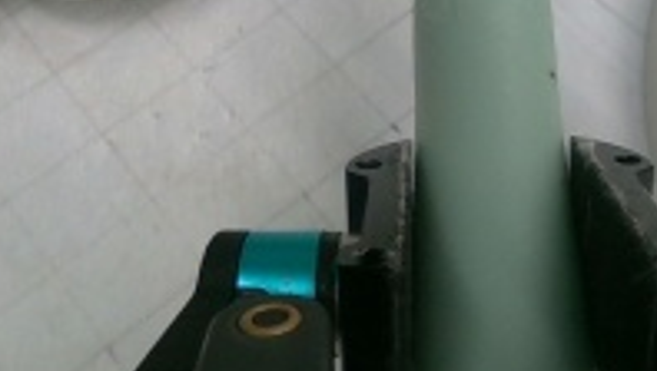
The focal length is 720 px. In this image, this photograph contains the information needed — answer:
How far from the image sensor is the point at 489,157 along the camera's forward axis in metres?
0.091

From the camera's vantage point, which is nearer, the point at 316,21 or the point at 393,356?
the point at 393,356

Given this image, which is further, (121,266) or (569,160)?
(121,266)

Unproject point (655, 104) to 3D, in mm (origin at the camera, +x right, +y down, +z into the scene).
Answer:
(67, -17, 141)

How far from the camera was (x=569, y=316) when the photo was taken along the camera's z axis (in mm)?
84

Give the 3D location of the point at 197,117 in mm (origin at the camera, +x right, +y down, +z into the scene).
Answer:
(-27, -14, 157)

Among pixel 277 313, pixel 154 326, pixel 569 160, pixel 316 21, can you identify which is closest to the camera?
pixel 277 313

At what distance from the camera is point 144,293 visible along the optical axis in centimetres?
14.5

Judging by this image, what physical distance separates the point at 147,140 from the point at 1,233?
0.033m

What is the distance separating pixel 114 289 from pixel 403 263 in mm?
88

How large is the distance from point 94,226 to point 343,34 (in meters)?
0.066

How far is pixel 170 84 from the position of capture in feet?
0.527

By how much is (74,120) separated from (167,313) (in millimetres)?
48

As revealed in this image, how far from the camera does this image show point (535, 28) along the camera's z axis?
9.9cm

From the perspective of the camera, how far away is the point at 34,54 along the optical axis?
0.167 meters

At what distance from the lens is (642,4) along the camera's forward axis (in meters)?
0.155

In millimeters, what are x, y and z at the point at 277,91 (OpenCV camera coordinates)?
(-11, -20, 157)

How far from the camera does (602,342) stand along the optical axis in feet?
0.272

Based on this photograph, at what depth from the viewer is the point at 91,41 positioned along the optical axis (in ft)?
0.547

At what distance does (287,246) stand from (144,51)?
0.099 meters

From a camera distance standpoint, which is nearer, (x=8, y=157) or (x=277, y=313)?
(x=277, y=313)

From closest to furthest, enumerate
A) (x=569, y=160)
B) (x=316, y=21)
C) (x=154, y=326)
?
(x=569, y=160) < (x=154, y=326) < (x=316, y=21)
